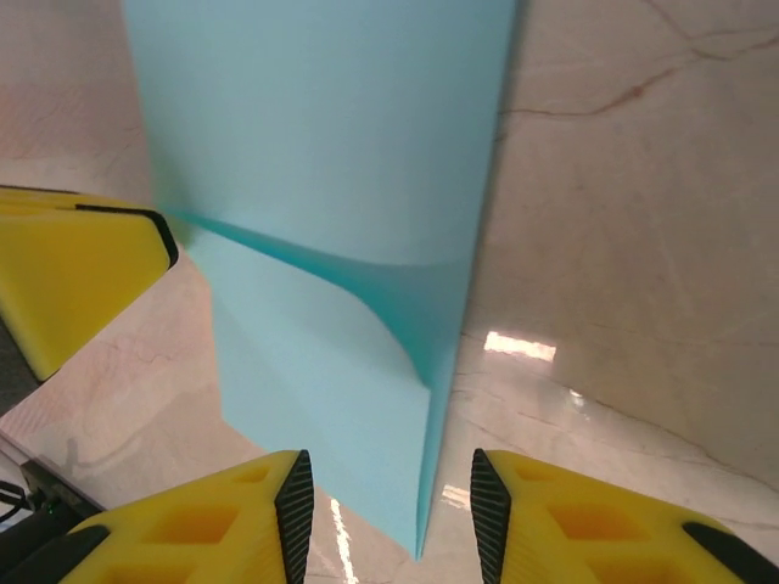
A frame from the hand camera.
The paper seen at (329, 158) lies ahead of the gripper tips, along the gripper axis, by 2.2 in.
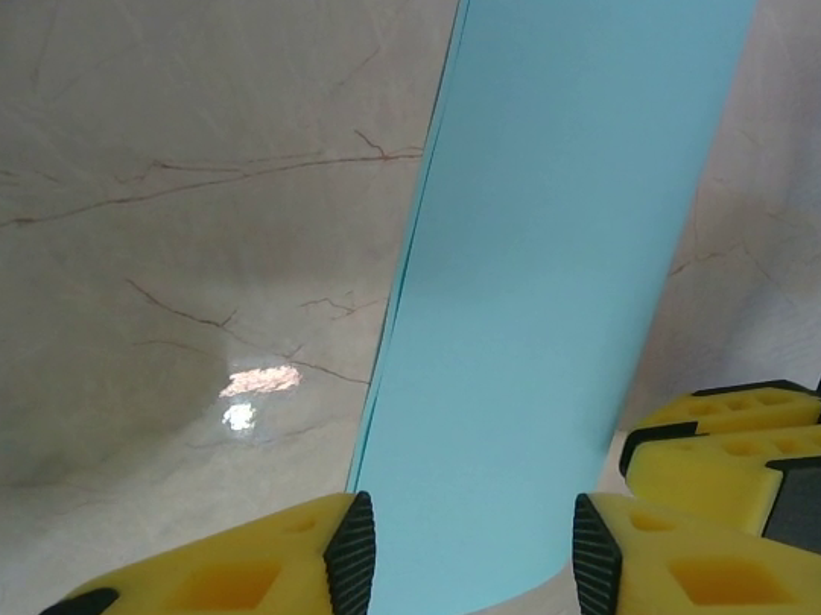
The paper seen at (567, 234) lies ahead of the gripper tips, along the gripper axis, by 2.9 in.
